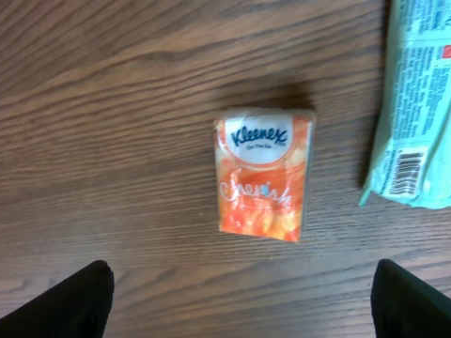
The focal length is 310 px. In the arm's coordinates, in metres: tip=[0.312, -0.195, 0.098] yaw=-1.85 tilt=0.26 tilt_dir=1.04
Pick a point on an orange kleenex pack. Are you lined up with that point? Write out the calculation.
Orange kleenex pack: pixel (263, 144)
Where the gripper would land: (270, 181)
Offset right in the picture ≈ -0.005 m
Offset up in the picture ≈ 0.020 m
Picture right, in the arm's axes = (cos(yaw), sin(yaw)) = (cos(-1.85), sin(-1.85)) = (-0.276, -0.961)
Picture up, in the arm's axes = (-sin(yaw), cos(yaw)) = (0.961, -0.276)
Move = offset right · picture right + offset up · picture up = -0.005 · (-0.276, -0.961) + 0.020 · (0.961, -0.276) = (0.021, -0.001) m
Goal = tip + move = (0.312, -0.195) + (0.021, -0.001) = (0.333, -0.196) m
Distance to move = √(0.021² + (-0.001)²) = 0.021 m
Lined up (within 0.02 m)? 0.021 ≥ 0.02, so no
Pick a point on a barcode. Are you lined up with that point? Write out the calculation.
Barcode: pixel (409, 162)
Where the gripper would land: (270, 181)
Offset right in the picture ≈ 0.066 m
Offset up in the picture ≈ 0.016 m
Picture right, in the arm's axes = (cos(yaw), sin(yaw)) = (cos(-1.85), sin(-1.85)) = (-0.276, -0.961)
Picture up, in the arm's axes = (-sin(yaw), cos(yaw)) = (0.961, -0.276)
Move = offset right · picture right + offset up · picture up = 0.066 · (-0.276, -0.961) + 0.016 · (0.961, -0.276) = (-0.003, -0.068) m
Goal = tip + move = (0.312, -0.195) + (-0.003, -0.068) = (0.309, -0.263) m
Distance to move = √((-0.003)² + (-0.068)²) = 0.068 m
Lined up (within 0.02 m)? 0.068 ≥ 0.02, so no
